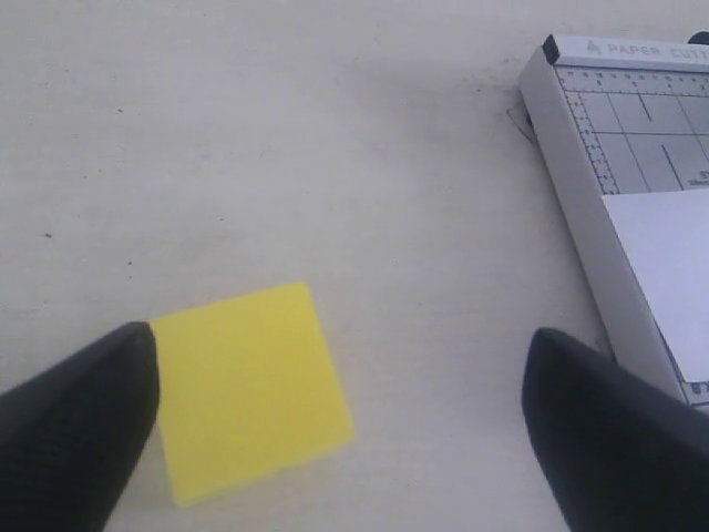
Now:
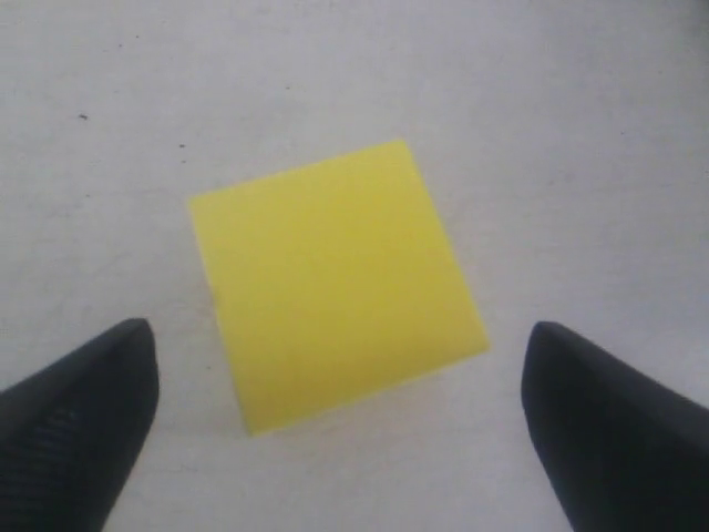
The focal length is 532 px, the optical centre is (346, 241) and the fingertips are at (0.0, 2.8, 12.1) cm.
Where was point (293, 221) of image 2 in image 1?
[219, 343]
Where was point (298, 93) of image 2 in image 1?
[228, 225]
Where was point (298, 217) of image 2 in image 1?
[224, 341]
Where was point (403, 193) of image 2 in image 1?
[301, 325]
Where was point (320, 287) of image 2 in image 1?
[237, 394]
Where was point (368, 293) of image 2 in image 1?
[270, 399]
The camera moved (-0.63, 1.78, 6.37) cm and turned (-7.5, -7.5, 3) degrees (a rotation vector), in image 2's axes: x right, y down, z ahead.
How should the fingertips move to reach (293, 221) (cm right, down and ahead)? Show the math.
Match in image 1: (219, 343)
Lens distortion: small
Corrected for the turn = (219, 343) rotated by (7.5, 7.5, -3) degrees = (296, 275)
Parallax in y = 275 − 221 = 54 px
Pixels from centre = 275 − 241 = 34 px
Depth = (focal length × move down − pixels from centre × move ahead) ÷ parallax = (532 × 1.78 − 34 × 6.37) ÷ 54 = (946.96 − 216.58) ÷ 54 = 730.38 ÷ 54 = 13.5 cm
Right of the camera = (x − centre x) × depth ÷ focal length = (293 − 346) × 13.5 ÷ 532 = -1.3 cm
Down from the camera = (y − centre y) × depth ÷ focal length = (221 − 241) × 13.5 ÷ 532 = -0.5 cm
From the fingertips = (right, down, depth) − fingertips = (-1.3, -0.5, 13.5) − (0.0, 2.8, 12.1) = (-1.3, -3.3, 1.4) cm
If I closed now, would that point be between the fingertips? no
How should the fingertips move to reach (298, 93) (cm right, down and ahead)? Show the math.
Match in image 1: (228, 225)
Lens distortion: small
Corrected for the turn = (228, 225) rotated by (7.5, 7.5, -3) degrees = (296, 160)
Parallax in y = 160 − 93 = 67 px
Pixels from centre = 160 − 241 = -81 px
Depth = (focal length × move down − pixels from centre × move ahead) ÷ parallax = (532 × 1.78 − (-81) × 6.37) ÷ 67 = (946.96 − (-515.97)) ÷ 67 = 1462.93 ÷ 67 = 21.8 cm
Right of the camera = (x − centre x) × depth ÷ focal length = (298 − 346) × 21.8 ÷ 532 = -2.0 cm
Down from the camera = (y − centre y) × depth ÷ focal length = (93 − 241) × 21.8 ÷ 532 = -6.1 cm
From the fingertips = (right, down, depth) − fingertips = (-2.0, -6.1, 21.8) − (0.0, 2.8, 12.1) = (-2.0, -8.9, 9.7) cm
If I closed now, would that point be between the fingertips? no
